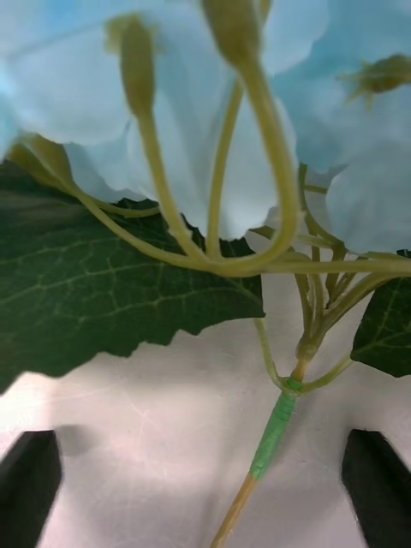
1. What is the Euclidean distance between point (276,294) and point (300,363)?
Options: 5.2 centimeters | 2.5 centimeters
2.5 centimeters
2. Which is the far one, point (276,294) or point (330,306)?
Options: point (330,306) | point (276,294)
point (276,294)
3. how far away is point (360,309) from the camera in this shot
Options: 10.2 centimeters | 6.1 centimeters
10.2 centimeters
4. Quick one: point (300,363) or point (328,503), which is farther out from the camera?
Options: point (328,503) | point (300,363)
point (328,503)
